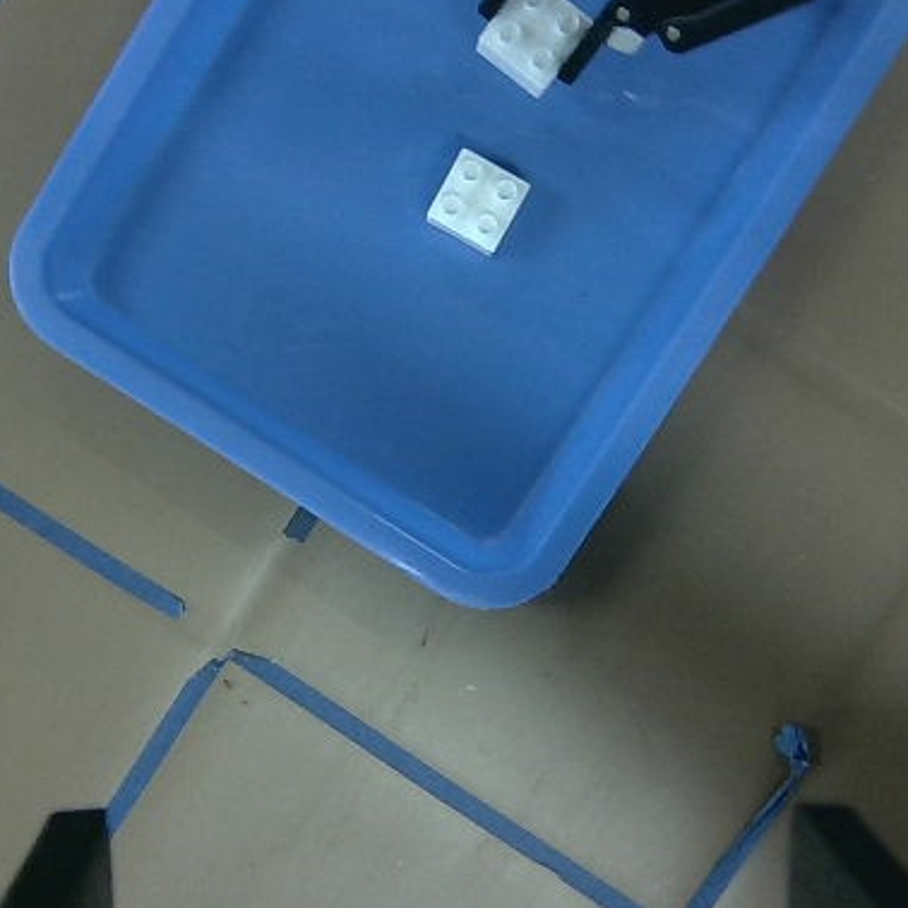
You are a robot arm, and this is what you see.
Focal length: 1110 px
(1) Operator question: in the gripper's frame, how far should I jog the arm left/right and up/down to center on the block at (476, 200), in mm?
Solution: Right: 33 mm; up: 117 mm
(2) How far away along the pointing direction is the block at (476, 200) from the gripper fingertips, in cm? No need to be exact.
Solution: Around 33 cm
